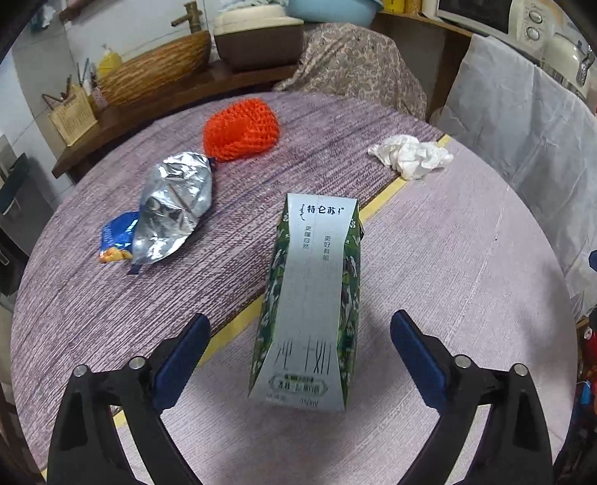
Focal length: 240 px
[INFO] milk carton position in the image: 311,297
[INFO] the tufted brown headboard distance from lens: Not found
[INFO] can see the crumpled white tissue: Yes
